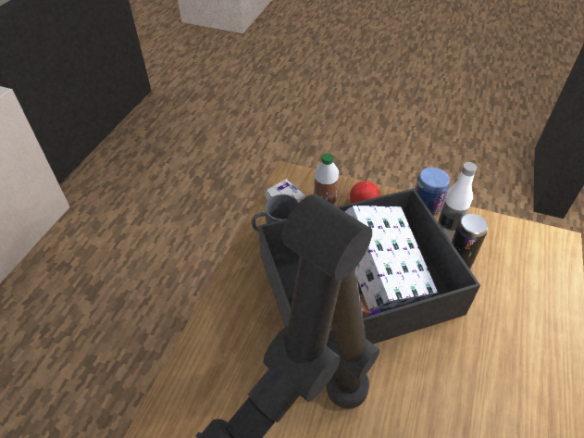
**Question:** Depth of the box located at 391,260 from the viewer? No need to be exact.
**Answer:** 1047 mm

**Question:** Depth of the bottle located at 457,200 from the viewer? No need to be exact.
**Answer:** 1149 mm

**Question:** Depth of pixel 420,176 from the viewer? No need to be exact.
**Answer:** 1247 mm

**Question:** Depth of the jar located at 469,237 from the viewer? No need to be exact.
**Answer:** 1094 mm

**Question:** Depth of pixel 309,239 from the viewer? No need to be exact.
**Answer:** 482 mm

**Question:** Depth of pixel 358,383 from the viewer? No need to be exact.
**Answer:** 941 mm

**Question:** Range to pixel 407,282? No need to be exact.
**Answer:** 1044 mm

